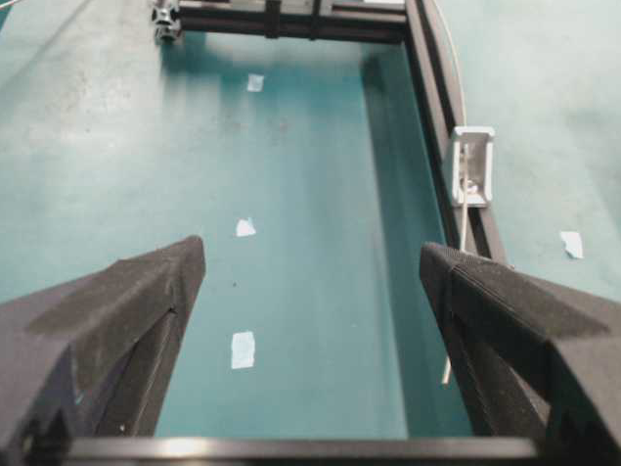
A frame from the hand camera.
Tell me the distance from the viewpoint to point (24, 256). In m, please.
0.306
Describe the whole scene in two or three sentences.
Two dark gripper fingers reach in from the lower left and lower right over a worn teal-green surface. A few small pale patches are scattered on the surface, and a dark frame runs along the top and down the right side. A pale bracket-like part with a thin cord running through it sits on the right side of the frame.
I'm checking: point (389, 64) further than 0.28 metres from the camera? (Y/N)
Y
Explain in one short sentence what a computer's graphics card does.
It processes and produces the images shown on the screen.
Please report the distance between the lens and the fitting at (472, 164). In m, please.
0.310
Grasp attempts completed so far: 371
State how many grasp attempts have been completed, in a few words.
371 grasp attempts
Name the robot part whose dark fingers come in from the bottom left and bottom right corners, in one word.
Gripper
How far away does point (334, 101) sit from the point where this was shot in m?
0.402
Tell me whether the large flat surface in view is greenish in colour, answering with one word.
Yes
